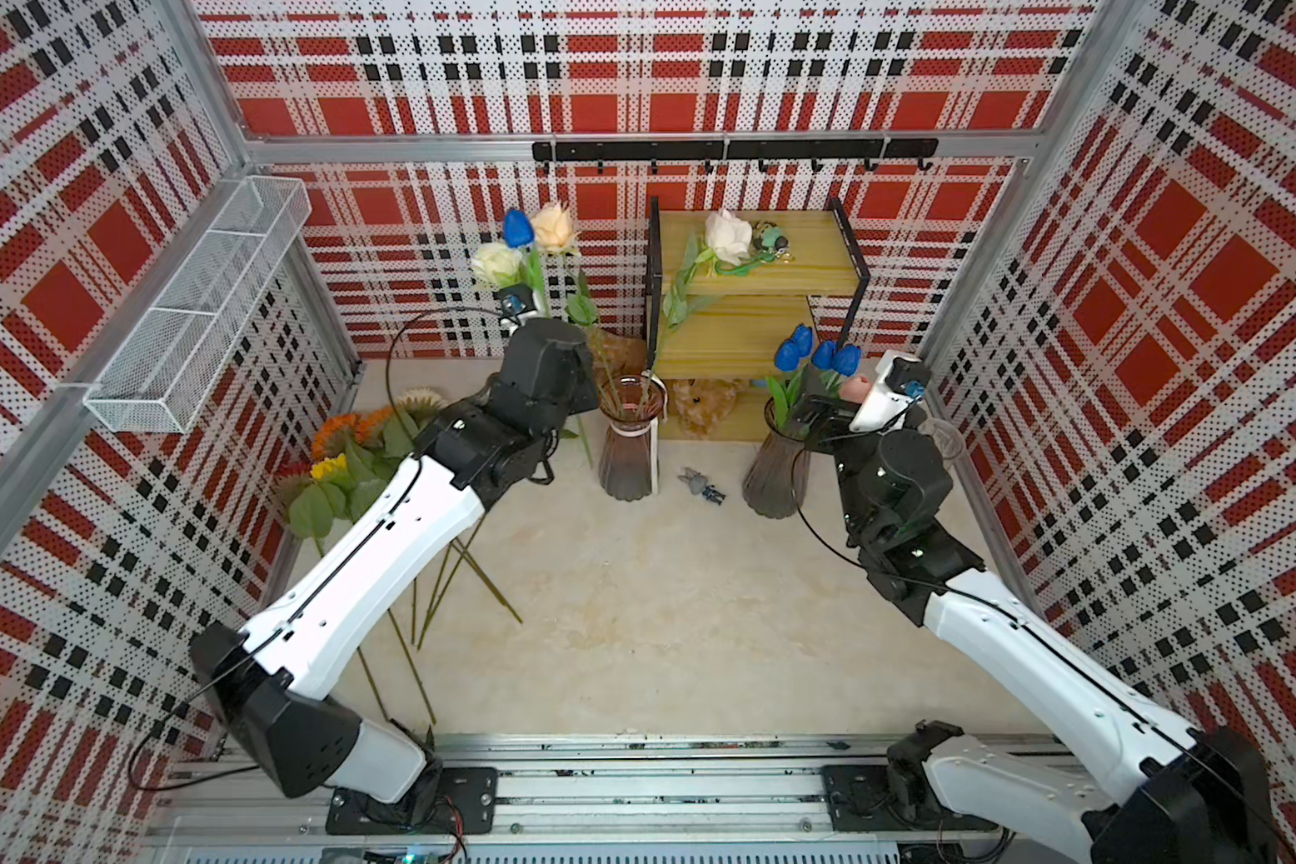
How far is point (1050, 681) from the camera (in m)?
0.46
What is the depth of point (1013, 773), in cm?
55.8
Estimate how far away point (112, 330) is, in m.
0.68
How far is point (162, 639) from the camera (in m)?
0.77
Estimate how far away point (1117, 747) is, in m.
0.42
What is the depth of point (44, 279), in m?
0.60
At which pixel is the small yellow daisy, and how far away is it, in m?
(315, 472), 1.008 m
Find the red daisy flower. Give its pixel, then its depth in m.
(288, 479), 1.008 m
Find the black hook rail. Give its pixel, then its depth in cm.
(871, 150), 90.8 cm
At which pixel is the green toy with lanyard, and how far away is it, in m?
(769, 244), 0.895 m
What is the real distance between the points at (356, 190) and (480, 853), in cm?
96.0
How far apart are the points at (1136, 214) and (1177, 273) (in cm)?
10.7
